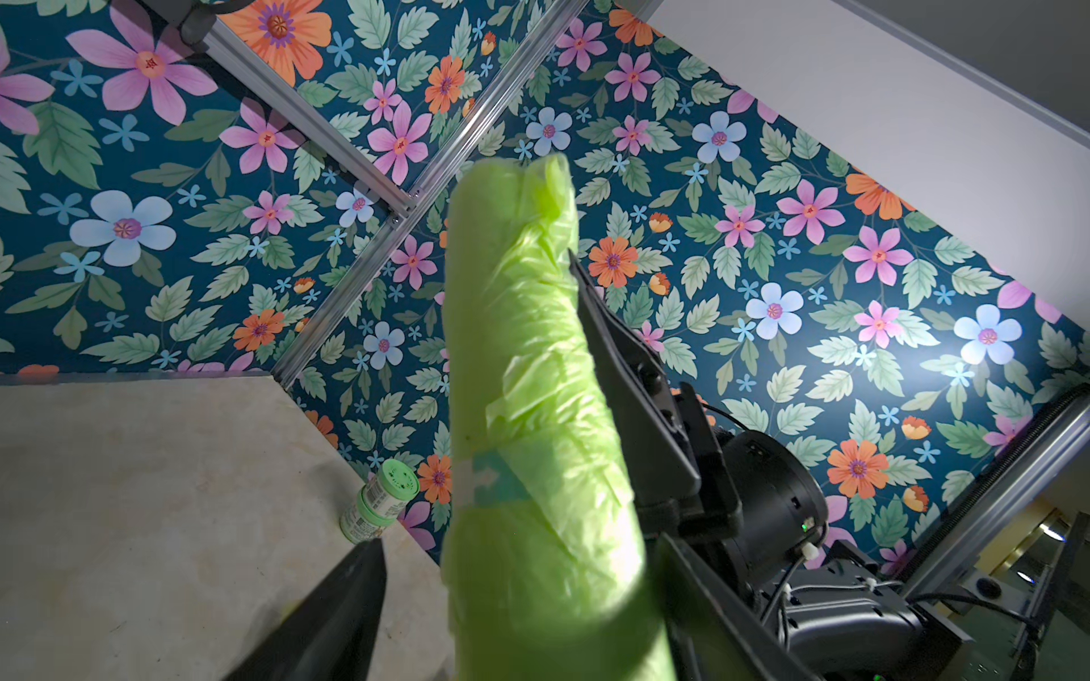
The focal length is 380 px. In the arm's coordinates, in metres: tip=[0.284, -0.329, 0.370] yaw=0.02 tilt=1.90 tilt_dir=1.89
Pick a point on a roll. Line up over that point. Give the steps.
Roll: pixel (531, 383)
Spot straight below the gripper: below the image
Gap right in the image ~ -0.025 m
Gap up in the image ~ -0.001 m
Image right, in the arm's axes = (cos(yaw), sin(yaw)) = (cos(0.02), sin(0.02)) = (1.000, 0.020)
Image up, in the arm's axes = (-sin(yaw), cos(yaw)) = (-0.020, 1.000)
Move = gap right * image right + gap up * image up = -0.025 * (1.000, 0.020) + (-0.001) * (-0.020, 1.000) = (-0.025, -0.002) m
New position = tip + move = (0.284, -0.329) + (-0.025, -0.002) = (0.259, -0.331) m
Distance to move = sqrt((-0.025)**2 + (-0.002)**2) = 0.025 m
Lined up before the move (within 0.02 m)? 0.025 >= 0.02, so no
